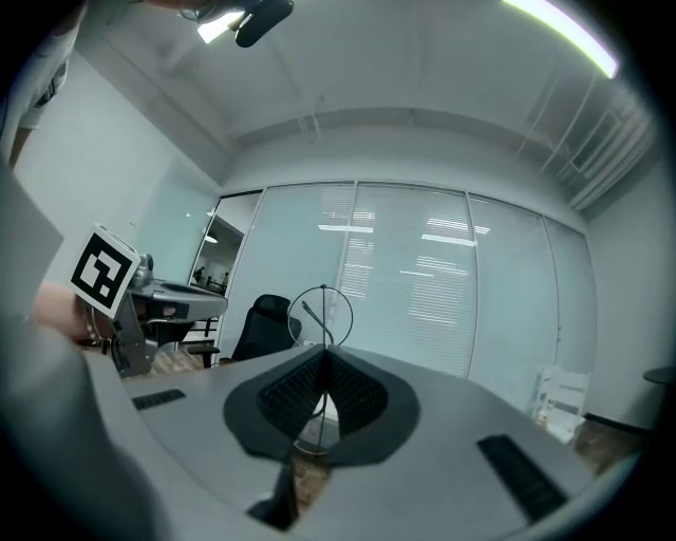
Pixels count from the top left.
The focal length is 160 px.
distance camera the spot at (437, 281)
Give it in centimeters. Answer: 109.6cm
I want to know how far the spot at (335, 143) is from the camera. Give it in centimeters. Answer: 176.2cm
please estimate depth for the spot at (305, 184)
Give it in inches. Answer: 64.3in
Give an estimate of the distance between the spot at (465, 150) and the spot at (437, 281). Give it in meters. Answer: 1.807m
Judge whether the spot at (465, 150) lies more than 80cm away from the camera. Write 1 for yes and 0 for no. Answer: 1
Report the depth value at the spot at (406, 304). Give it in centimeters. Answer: 110.3cm
